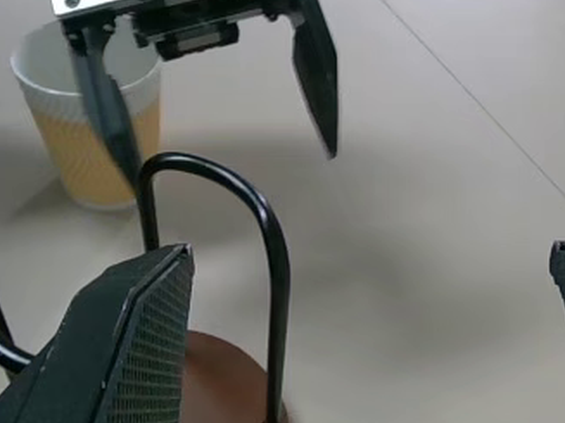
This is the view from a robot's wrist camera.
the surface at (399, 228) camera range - 37.3 centimeters
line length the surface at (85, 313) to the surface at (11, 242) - 29.7 centimeters
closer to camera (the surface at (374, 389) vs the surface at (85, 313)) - The surface at (85, 313)
